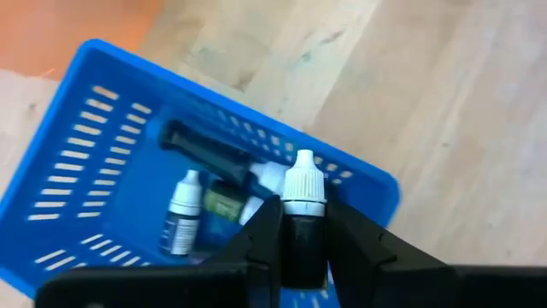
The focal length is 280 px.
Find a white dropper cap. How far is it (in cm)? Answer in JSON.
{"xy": [304, 185], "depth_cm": 9.6}
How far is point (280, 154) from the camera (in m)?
0.145
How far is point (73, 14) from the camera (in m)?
0.188
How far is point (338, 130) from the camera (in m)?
0.166
